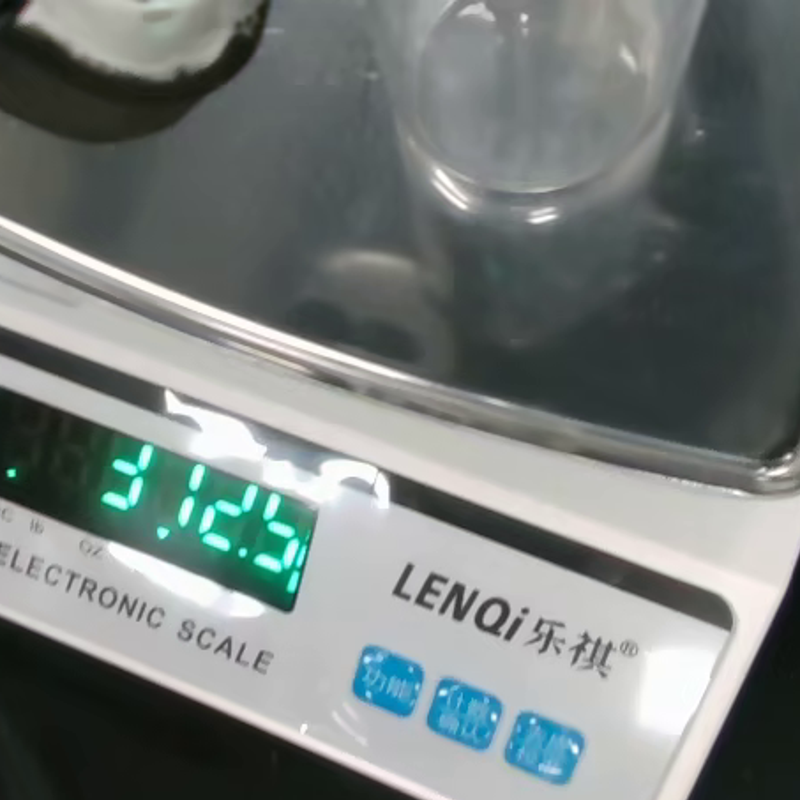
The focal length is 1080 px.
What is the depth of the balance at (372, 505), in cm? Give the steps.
Physical span ≈ 14.3 cm
Endpoints: (372, 48), (372, 779)
Span in pixels = 779 - 48 = 731 px
Distance from the camera = focal length * physical span / span in pixels = 1080 * 14.3 / 731 = 21.1 cm
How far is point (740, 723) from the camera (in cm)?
23.4
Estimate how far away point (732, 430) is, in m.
0.17
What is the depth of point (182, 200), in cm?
19.6
